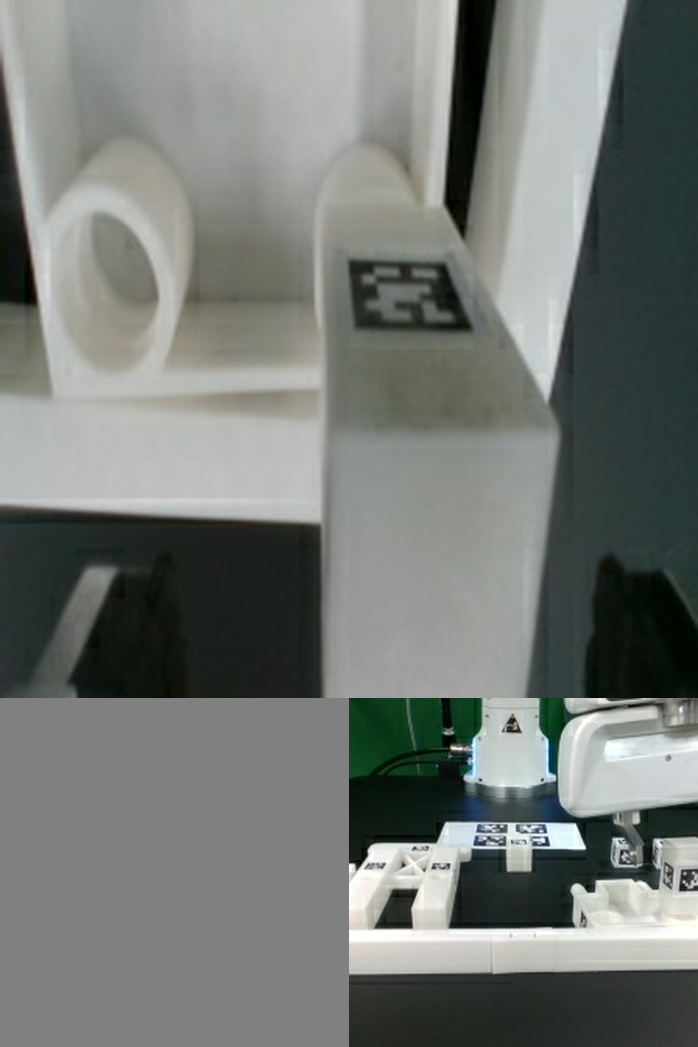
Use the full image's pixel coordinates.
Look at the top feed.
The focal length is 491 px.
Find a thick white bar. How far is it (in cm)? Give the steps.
Position in the image: (437, 437)
Edges: (324, 424), (551, 420)
Size in the image = √((551 - 324)² + (424 - 420)²) = 227 px
Actual size ≈ 3.0 cm
Distance = focal length × actual size / size in the image = 491 × 3.0 / 227 = 6.5 cm
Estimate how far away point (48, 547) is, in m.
0.17
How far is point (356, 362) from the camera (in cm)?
7.3
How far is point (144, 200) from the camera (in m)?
0.12
